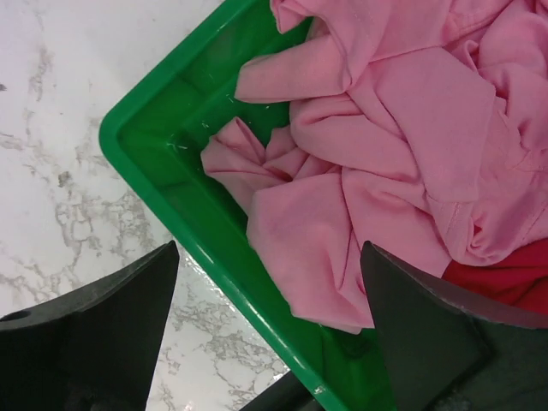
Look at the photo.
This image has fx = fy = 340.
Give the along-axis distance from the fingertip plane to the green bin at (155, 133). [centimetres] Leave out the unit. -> 9.7
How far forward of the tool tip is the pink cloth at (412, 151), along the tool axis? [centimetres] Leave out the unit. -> 5.3
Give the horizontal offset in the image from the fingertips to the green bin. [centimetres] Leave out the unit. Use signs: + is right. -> -7.4
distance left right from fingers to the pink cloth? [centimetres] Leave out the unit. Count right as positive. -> 7.5
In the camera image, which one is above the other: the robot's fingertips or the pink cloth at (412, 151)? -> the pink cloth at (412, 151)
